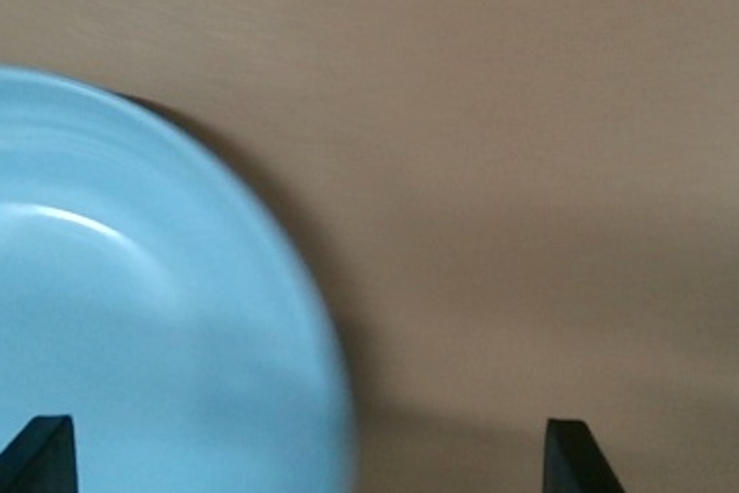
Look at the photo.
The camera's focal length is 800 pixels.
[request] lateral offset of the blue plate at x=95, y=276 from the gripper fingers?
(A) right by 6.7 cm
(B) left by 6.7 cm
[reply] (B)
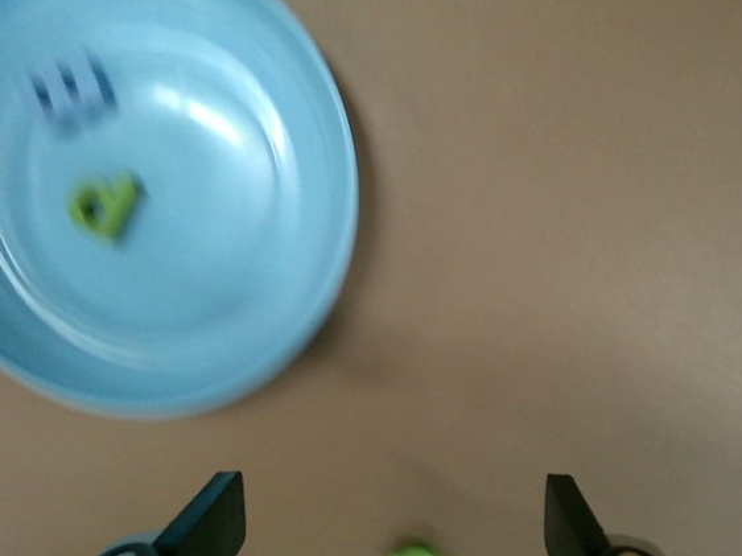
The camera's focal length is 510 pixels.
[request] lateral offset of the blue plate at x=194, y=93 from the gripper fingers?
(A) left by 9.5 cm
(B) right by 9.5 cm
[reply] (A)
